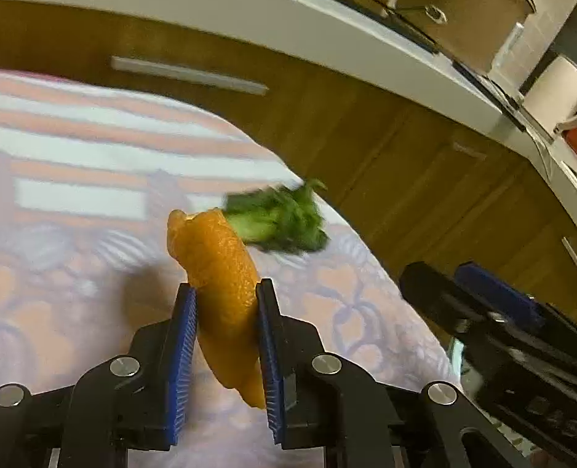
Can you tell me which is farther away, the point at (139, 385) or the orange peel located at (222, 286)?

The orange peel located at (222, 286).

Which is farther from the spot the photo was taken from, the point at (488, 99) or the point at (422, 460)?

The point at (488, 99).

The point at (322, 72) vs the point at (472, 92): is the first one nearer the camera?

Yep.

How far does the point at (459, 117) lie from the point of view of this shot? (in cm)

~48.9 centimeters.

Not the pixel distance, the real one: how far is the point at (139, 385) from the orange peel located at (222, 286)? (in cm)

~4.8 centimeters.

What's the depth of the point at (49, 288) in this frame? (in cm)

~14.4 centimeters.

